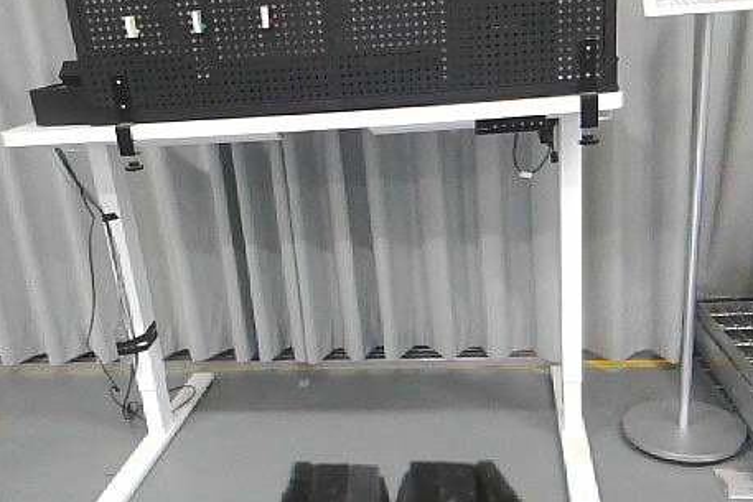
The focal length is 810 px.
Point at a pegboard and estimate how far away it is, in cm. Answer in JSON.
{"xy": [216, 27], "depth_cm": 148.7}
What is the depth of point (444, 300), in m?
2.338
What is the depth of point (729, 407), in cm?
203.7
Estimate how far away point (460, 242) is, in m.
2.308
